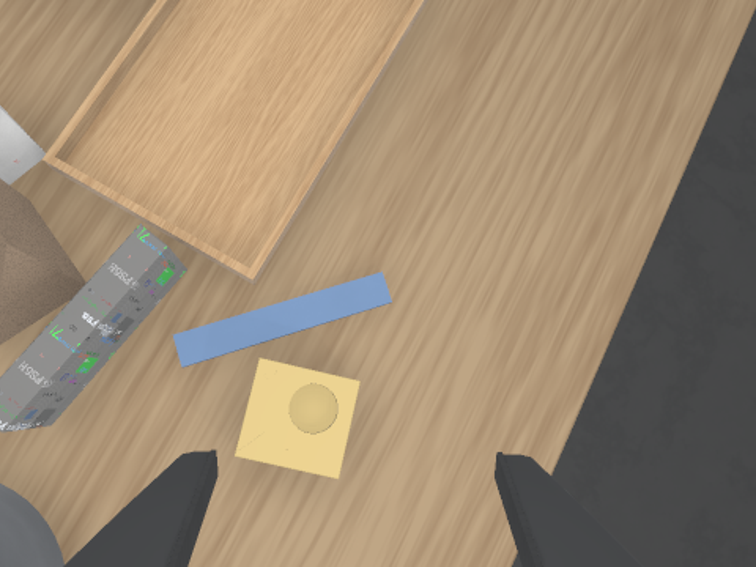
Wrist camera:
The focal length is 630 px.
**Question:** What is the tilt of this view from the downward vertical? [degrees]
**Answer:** 13 deg

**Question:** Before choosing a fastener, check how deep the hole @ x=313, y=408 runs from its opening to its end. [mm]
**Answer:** 7 millimetres

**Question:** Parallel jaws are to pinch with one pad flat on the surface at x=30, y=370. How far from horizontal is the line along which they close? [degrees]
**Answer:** 90 deg

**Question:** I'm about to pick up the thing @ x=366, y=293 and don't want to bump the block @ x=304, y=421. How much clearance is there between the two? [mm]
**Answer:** 12 millimetres

